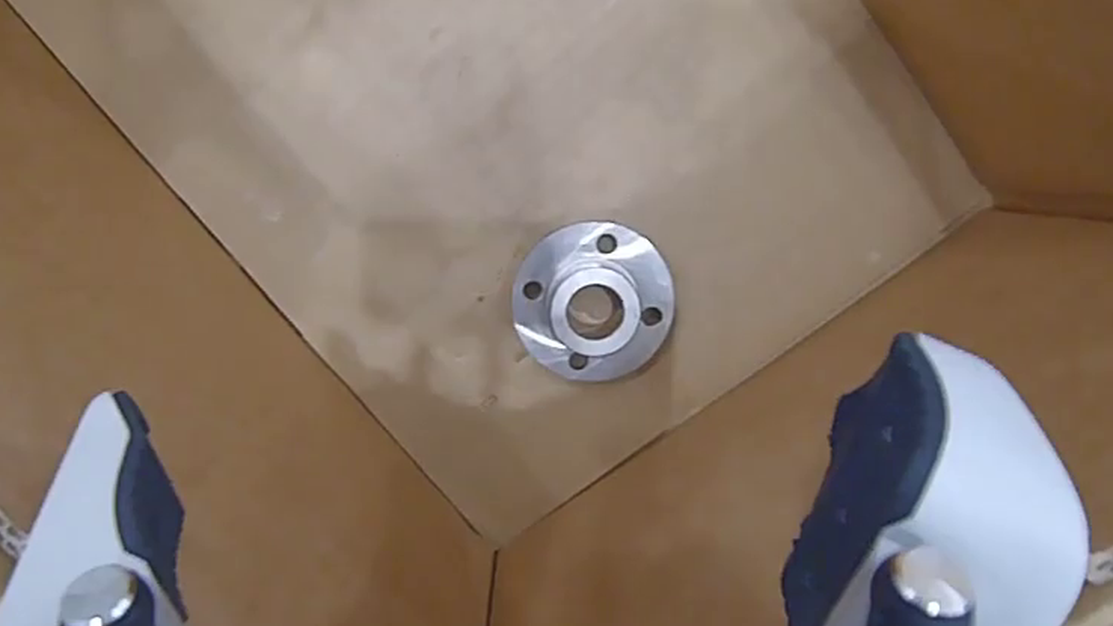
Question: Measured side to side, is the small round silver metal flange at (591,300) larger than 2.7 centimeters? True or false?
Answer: true

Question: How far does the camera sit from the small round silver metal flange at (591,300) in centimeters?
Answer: 25.0 centimeters

